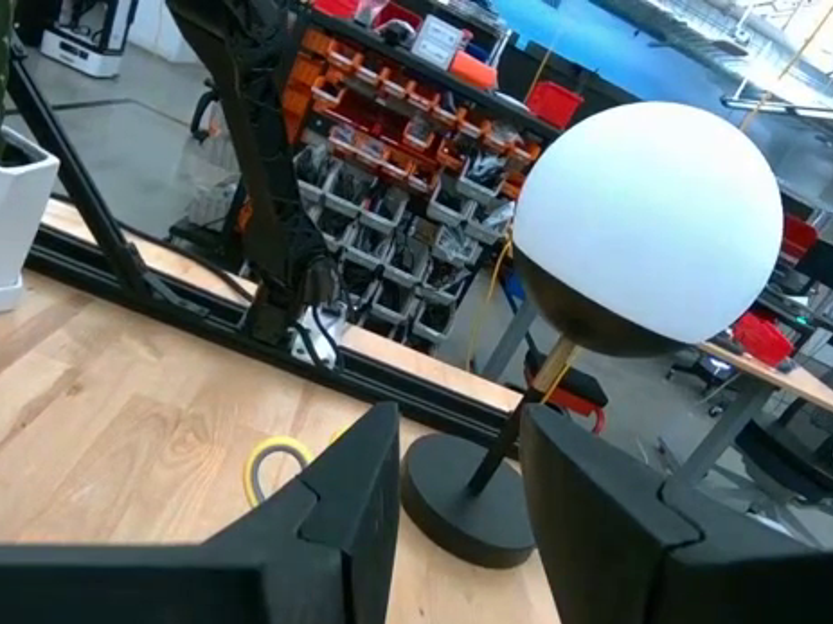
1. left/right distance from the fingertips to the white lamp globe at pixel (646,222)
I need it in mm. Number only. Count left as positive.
-159
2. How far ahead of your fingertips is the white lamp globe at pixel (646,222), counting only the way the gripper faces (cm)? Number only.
30.3
